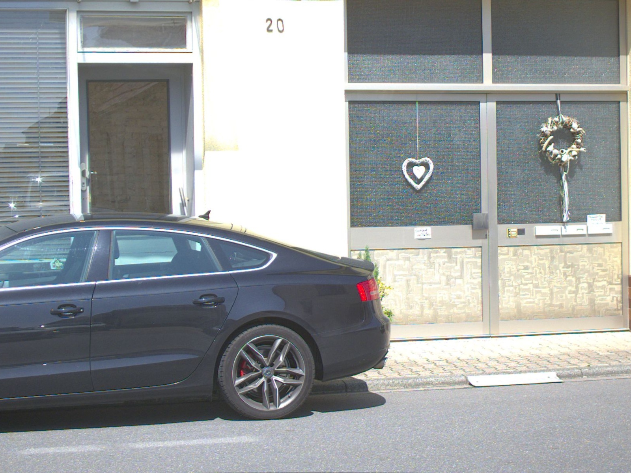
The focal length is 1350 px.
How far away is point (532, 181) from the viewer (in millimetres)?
12783

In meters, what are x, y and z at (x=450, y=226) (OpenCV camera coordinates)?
(1.25, -0.09, 12.56)

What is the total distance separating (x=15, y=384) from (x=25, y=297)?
57 centimetres

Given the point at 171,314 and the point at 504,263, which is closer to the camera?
the point at 171,314

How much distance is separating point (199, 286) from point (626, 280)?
568cm

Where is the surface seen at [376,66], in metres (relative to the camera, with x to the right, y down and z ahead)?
(0.56, -1.55, 12.37)

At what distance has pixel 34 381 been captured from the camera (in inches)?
335

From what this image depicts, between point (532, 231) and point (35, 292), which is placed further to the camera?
point (532, 231)

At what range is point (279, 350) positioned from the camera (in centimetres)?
925

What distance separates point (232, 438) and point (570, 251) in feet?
18.0

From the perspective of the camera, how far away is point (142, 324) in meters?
8.70

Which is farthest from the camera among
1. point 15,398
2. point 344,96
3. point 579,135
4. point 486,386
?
point 579,135

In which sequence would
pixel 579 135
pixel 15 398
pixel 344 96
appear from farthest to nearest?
pixel 579 135, pixel 344 96, pixel 15 398

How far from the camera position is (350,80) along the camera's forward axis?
12.0 metres

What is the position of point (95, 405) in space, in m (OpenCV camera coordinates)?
(-1.43, 1.09, 8.81)

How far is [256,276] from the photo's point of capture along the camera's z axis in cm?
910

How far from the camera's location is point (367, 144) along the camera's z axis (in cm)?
1234

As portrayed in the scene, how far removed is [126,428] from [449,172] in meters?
4.78

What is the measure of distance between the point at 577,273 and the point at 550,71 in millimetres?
1930

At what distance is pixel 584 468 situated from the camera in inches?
285

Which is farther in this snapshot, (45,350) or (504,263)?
(504,263)

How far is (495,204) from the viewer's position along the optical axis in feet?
41.6

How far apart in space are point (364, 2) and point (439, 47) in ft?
2.65
